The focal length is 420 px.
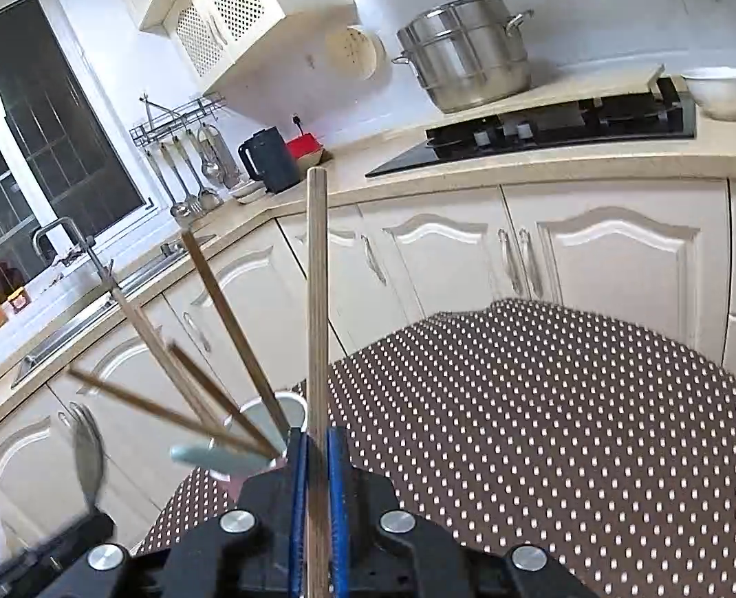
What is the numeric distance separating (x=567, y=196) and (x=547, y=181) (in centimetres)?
3.8

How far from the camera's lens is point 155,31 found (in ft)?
4.78

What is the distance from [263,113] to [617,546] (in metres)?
2.04

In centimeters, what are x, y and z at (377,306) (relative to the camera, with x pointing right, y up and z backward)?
(2.6, -2.0, -119.6)

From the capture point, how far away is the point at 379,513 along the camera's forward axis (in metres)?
0.09

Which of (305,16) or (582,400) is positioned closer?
(582,400)

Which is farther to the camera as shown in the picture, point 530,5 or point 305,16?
point 305,16

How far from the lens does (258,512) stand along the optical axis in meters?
0.08

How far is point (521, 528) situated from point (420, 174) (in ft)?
2.33

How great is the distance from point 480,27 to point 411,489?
34.53 inches

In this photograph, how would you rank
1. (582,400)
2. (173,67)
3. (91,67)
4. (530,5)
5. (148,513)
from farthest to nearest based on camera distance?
1. (173,67)
2. (91,67)
3. (148,513)
4. (530,5)
5. (582,400)

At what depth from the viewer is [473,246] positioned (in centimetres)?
81.6

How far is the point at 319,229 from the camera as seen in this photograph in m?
0.14

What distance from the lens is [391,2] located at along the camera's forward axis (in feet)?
3.73

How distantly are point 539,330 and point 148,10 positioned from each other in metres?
1.82

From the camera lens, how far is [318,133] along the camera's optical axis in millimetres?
1782

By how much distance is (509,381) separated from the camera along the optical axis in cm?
37.6

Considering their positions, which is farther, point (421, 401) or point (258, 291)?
point (258, 291)

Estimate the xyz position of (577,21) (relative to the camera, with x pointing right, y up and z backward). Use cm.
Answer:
(55.7, 71.4, -81.7)

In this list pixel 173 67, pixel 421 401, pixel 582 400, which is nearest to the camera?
pixel 582 400

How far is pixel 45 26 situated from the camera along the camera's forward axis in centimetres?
117.7

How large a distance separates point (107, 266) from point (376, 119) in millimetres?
1207

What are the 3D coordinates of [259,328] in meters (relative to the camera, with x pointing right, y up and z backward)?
(-0.346, -0.092, -1.330)
